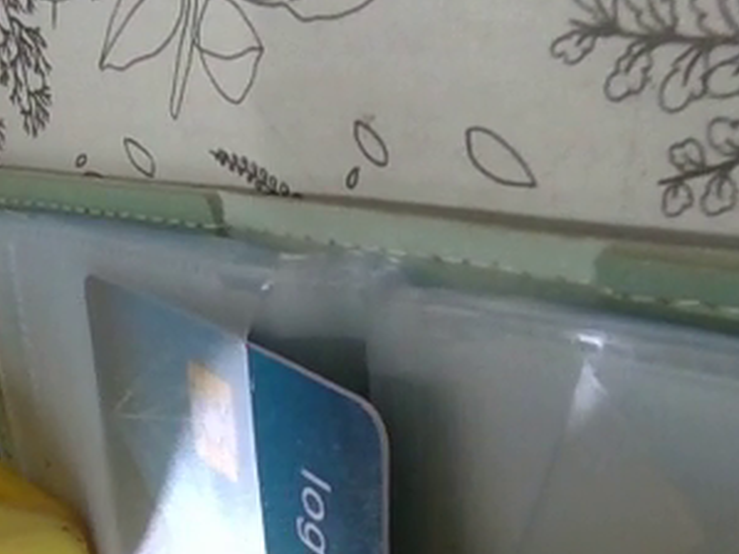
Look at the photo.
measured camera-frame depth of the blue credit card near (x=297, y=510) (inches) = 3.6
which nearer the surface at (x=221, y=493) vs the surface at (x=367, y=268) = surface at (x=367, y=268)
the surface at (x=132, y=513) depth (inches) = 4.9
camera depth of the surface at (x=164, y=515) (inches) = 4.7
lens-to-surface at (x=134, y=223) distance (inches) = 4.3
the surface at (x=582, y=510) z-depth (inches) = 3.1
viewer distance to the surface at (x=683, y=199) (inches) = 2.7
